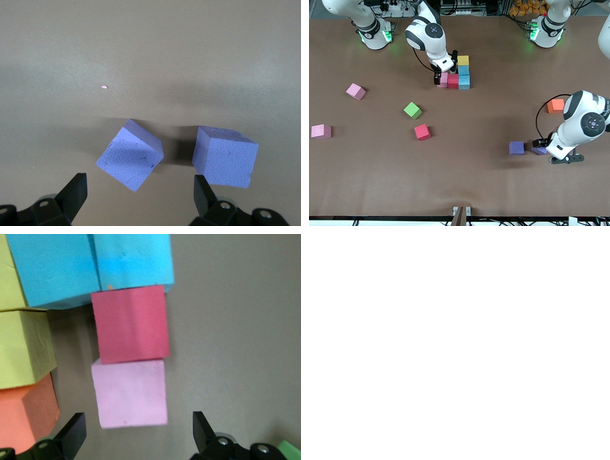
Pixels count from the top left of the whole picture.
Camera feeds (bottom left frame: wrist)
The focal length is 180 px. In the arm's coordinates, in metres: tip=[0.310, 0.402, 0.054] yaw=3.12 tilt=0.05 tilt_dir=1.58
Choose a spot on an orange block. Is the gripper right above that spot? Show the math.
Orange block: pixel (28, 415)
Going straight down, the gripper lands at: (139, 412)
Offset right in the picture ≈ -0.101 m
Offset up in the picture ≈ 0.000 m
Picture right, in the arm's axes = (cos(yaw), sin(yaw)) = (cos(3.12), sin(3.12)) = (-1.000, 0.022)
Picture up, in the arm's axes = (-sin(yaw), cos(yaw)) = (-0.022, -1.000)
Move = offset right × picture right + offset up × picture up = -0.101 × (-1.000, 0.022) + 0.000 × (-0.022, -1.000) = (0.101, -0.002) m
New position = tip + move = (0.310, 0.402) + (0.101, -0.002) = (0.411, 0.400) m
Distance to move = √(0.101² + (-0.002)²) = 0.101 m
Lined up (within 0.02 m)? 0.101 ≥ 0.02, so no
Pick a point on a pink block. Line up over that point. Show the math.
Pink block: pixel (129, 392)
Going straight down, the gripper lands at: (139, 412)
Offset right in the picture ≈ -0.009 m
Offset up in the picture ≈ 0.021 m
Picture right, in the arm's axes = (cos(yaw), sin(yaw)) = (cos(3.12), sin(3.12)) = (-1.000, 0.022)
Picture up, in the arm's axes = (-sin(yaw), cos(yaw)) = (-0.022, -1.000)
Move = offset right × picture right + offset up × picture up = -0.009 × (-1.000, 0.022) + 0.021 × (-0.022, -1.000) = (0.009, -0.021) m
New position = tip + move = (0.310, 0.402) + (0.009, -0.021) = (0.319, 0.381) m
Distance to move = √(0.009² + (-0.021)²) = 0.023 m
Lined up before moving (within 0.02 m)? 0.023 ≥ 0.02, so no
